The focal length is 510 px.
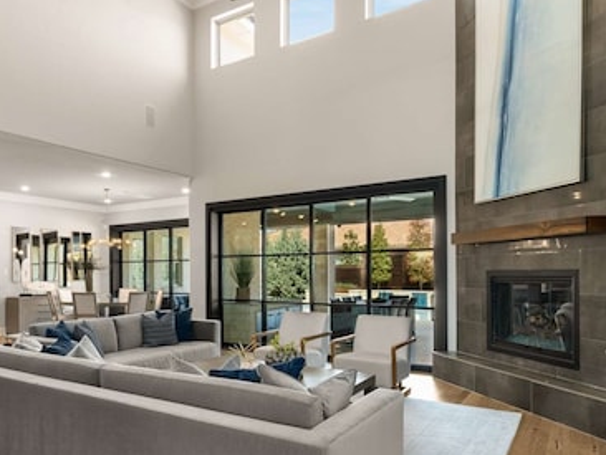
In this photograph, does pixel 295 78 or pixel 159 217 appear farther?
pixel 159 217

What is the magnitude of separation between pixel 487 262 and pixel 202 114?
16.0 feet

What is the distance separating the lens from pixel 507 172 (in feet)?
17.8

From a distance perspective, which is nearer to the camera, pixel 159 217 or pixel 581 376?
pixel 581 376

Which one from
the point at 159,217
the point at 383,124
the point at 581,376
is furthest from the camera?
the point at 159,217

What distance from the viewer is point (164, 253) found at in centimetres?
1121

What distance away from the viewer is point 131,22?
7048 mm

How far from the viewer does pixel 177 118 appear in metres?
7.92

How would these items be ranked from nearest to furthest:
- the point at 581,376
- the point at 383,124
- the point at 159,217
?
1. the point at 581,376
2. the point at 383,124
3. the point at 159,217

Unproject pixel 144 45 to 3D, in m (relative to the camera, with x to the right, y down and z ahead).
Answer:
(-2.29, -2.59, 7.30)

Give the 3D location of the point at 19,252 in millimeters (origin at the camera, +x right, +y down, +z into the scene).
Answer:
(-6032, 506, 10013)

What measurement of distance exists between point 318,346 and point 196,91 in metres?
4.82

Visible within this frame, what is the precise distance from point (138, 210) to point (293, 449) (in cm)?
1050

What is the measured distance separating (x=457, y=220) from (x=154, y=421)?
475 cm

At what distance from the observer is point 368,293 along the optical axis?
6.85 meters

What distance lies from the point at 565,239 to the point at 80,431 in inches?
170

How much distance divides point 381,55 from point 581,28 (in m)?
2.48

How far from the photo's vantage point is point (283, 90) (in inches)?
302

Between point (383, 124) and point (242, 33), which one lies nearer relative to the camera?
point (383, 124)

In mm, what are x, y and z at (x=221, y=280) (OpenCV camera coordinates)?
(-1370, 877, 8200)

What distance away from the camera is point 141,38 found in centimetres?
724

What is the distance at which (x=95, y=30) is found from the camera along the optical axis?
6391 millimetres

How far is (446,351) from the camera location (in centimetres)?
617
